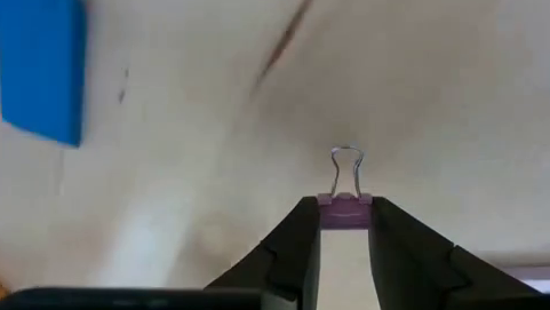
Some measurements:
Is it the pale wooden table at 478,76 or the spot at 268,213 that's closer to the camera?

pale wooden table at 478,76

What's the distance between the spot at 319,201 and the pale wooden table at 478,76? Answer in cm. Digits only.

5.8

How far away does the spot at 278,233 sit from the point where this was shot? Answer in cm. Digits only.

7.8

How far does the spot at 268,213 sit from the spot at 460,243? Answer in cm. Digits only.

6.9

